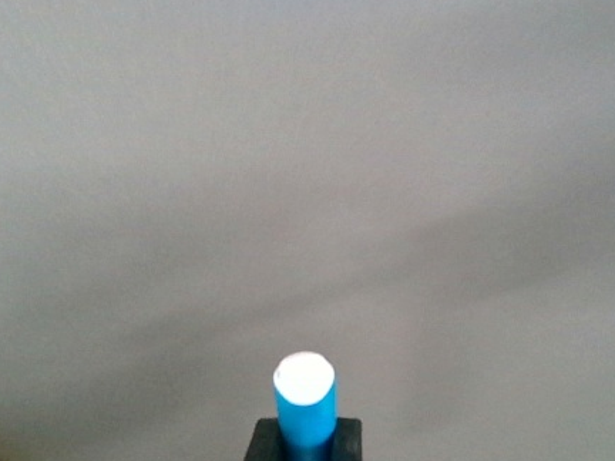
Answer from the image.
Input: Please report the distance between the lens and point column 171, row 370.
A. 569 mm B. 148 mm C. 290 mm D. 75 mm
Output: C. 290 mm
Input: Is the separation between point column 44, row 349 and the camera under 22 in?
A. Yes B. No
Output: A. Yes
